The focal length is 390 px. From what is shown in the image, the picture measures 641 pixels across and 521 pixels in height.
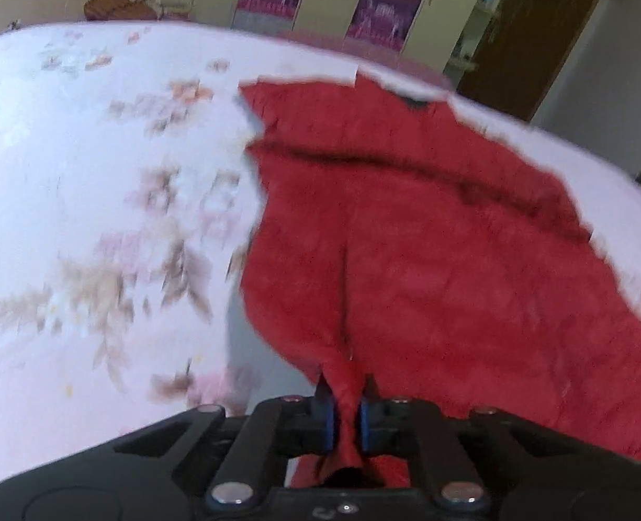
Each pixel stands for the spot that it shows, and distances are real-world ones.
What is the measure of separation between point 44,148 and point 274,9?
2338 millimetres

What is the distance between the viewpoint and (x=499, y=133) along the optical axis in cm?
67.2

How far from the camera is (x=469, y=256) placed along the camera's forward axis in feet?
0.972

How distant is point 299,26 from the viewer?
217.5 centimetres

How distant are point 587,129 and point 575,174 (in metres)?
2.537

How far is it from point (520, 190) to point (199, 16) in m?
2.448

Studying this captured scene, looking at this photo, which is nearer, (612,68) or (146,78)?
(146,78)

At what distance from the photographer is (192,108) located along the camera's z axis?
1.283 feet

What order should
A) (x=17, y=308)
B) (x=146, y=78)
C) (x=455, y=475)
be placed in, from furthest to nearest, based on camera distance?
1. (x=146, y=78)
2. (x=17, y=308)
3. (x=455, y=475)

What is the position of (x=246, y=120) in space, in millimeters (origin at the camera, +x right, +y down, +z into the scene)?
(-82, -152, 399)

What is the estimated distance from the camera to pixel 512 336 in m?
0.238

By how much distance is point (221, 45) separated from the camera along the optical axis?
58.1 cm

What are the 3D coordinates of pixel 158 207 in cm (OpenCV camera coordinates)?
(-11.6, -3.9, 26.2)

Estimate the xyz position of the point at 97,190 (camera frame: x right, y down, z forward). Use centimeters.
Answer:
(-16.8, -5.5, 25.6)

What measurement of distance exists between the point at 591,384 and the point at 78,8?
1928 millimetres

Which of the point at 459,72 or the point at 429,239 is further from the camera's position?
the point at 459,72

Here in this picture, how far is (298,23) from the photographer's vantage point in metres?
2.162

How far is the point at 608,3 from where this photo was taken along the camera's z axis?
2084mm

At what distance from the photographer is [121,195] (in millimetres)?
261

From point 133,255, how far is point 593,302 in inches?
15.54

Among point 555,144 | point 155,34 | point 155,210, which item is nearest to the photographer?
point 155,210

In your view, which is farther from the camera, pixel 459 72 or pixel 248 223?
pixel 459 72

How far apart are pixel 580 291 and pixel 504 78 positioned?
3192 mm
